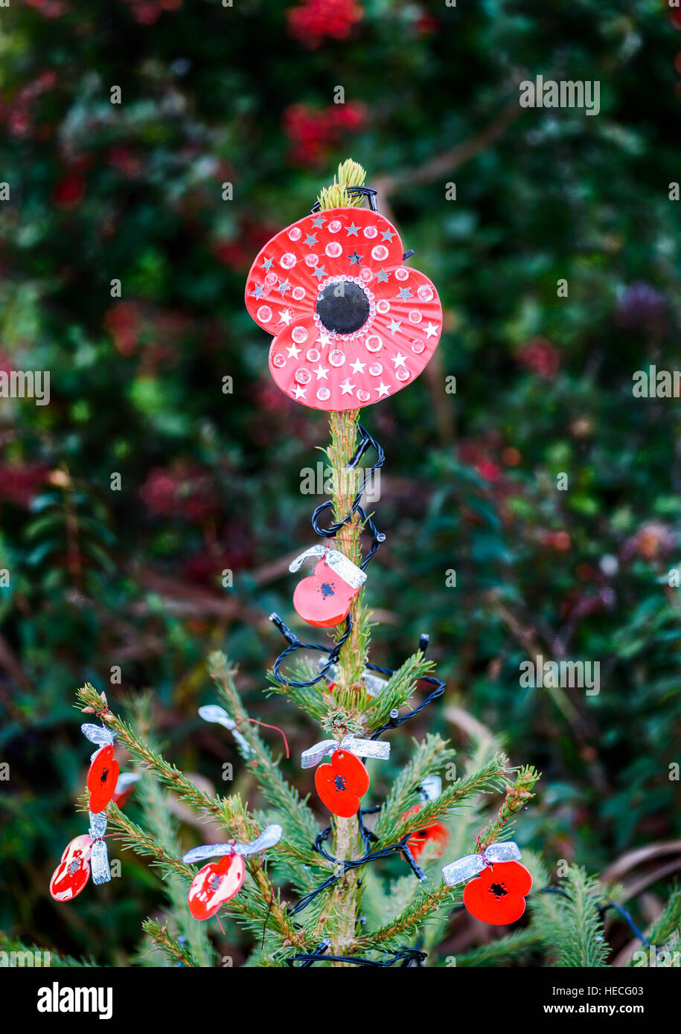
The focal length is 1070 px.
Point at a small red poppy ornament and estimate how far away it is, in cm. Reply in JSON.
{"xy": [342, 309], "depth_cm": 69.9}
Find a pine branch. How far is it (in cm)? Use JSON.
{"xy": [196, 797], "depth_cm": 65.0}
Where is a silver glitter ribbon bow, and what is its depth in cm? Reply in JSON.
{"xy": [236, 848], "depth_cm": 60.8}
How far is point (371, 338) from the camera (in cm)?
70.2
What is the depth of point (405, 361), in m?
0.699
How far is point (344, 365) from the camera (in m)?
0.695
